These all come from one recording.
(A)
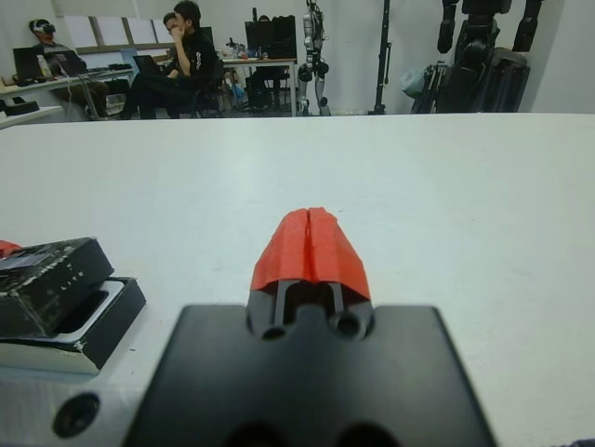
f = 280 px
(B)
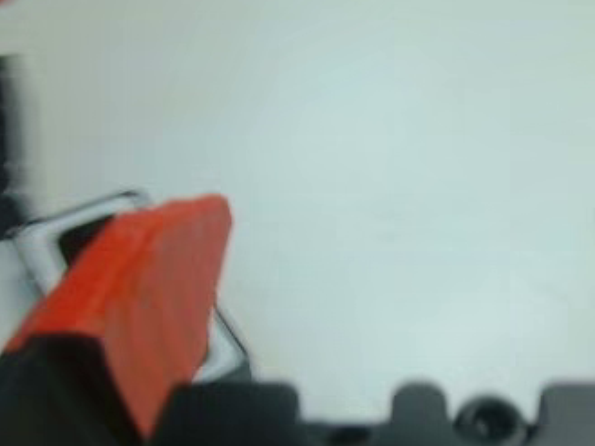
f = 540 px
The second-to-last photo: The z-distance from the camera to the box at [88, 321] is 13.4 cm.
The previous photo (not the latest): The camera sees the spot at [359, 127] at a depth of 53.7 cm.
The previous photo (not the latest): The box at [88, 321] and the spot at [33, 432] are 4.8 cm apart.
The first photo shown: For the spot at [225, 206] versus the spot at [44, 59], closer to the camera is the spot at [225, 206].
